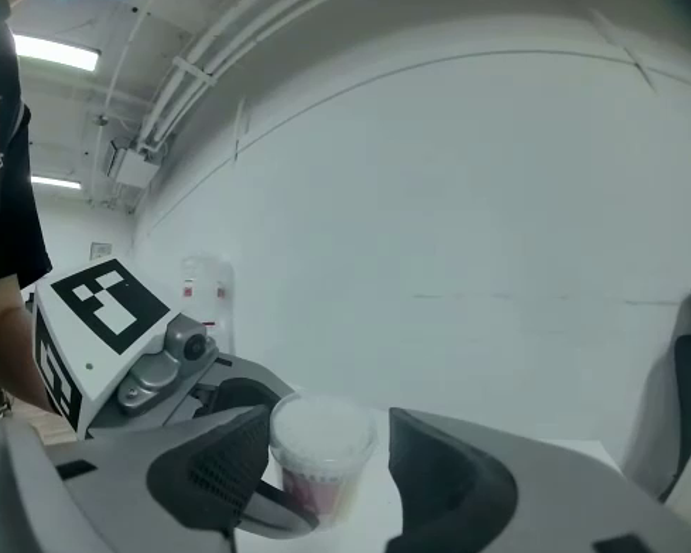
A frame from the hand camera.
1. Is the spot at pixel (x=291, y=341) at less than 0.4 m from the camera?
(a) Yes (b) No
(b) No
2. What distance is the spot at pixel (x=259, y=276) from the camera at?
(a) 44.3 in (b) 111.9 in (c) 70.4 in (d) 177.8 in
(a) 44.3 in
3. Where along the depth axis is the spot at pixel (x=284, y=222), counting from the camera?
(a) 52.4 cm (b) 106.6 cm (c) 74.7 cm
(b) 106.6 cm
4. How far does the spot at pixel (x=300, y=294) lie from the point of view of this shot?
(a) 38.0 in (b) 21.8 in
(a) 38.0 in
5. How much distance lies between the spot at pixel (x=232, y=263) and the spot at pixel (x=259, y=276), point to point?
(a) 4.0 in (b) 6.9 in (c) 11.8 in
(c) 11.8 in
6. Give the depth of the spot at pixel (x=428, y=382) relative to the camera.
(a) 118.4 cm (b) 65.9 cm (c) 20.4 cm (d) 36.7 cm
(b) 65.9 cm
